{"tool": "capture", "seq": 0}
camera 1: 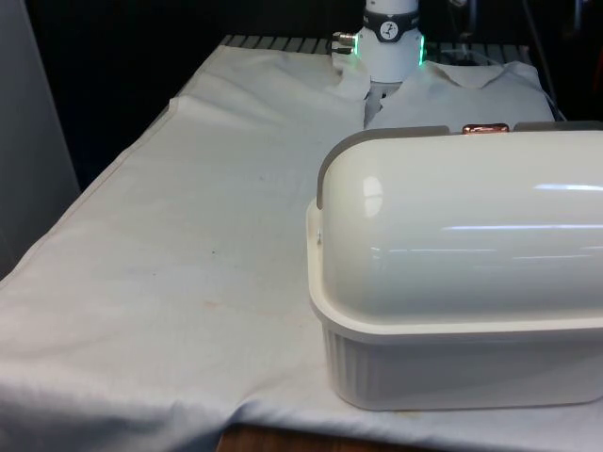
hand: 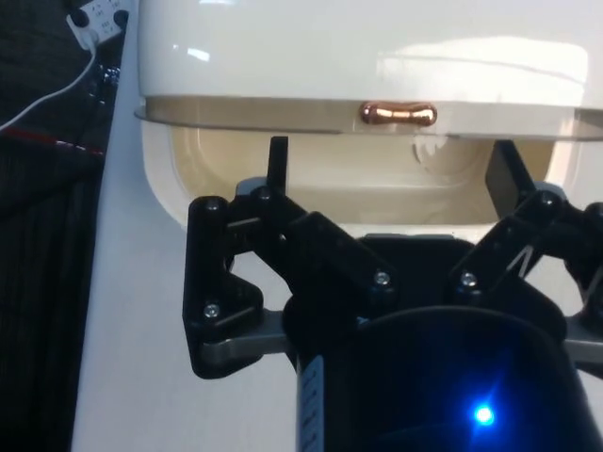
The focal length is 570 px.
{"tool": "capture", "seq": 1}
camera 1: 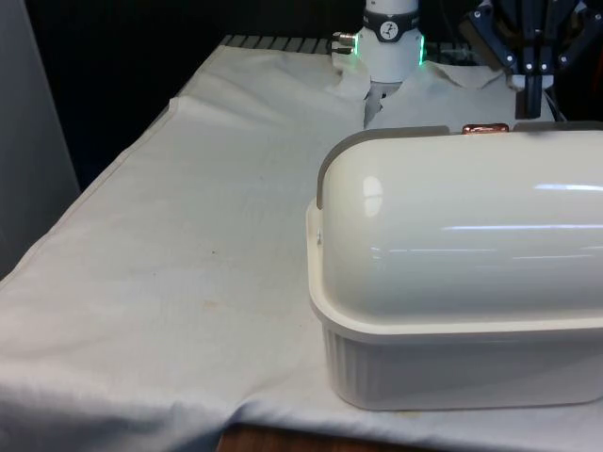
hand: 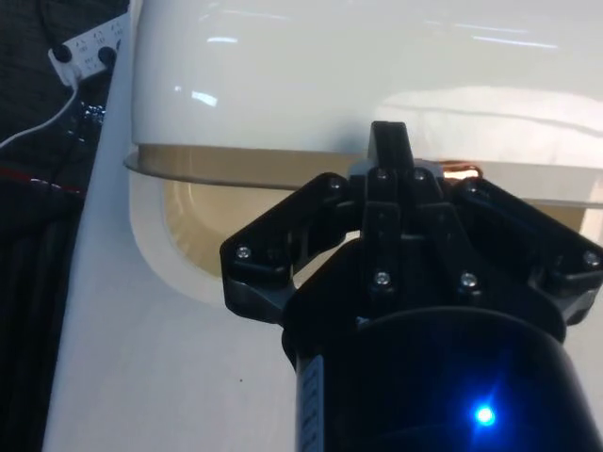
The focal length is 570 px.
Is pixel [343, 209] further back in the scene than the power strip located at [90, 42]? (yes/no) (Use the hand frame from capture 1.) no
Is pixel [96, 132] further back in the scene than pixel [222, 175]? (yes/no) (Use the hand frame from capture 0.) yes
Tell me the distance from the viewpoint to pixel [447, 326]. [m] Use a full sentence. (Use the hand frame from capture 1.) Along the camera's viewing axis, pixel [447, 326] is 0.120 metres out.
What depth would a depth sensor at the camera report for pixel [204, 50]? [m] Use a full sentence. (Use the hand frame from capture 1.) The estimated depth of pixel [204, 50] from the camera is 0.263 metres.
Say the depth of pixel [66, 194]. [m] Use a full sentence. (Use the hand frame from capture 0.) The range from the camera to pixel [66, 194] is 1.329 metres.
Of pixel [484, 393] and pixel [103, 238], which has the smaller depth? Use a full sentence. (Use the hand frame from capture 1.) Between pixel [484, 393] and pixel [103, 238], the one that comes first in depth is pixel [484, 393].
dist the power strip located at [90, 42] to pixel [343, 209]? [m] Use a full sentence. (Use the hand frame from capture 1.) Measured in 3D, the distance from the power strip located at [90, 42] to pixel [343, 209] is 1.259 metres.
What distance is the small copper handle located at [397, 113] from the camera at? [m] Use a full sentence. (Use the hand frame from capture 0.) In camera coordinates, the small copper handle located at [397, 113] has a depth of 0.327 metres.
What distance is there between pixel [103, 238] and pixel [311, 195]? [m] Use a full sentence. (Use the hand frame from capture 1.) Measured point to point, pixel [103, 238] and pixel [311, 195] are 0.421 metres apart.
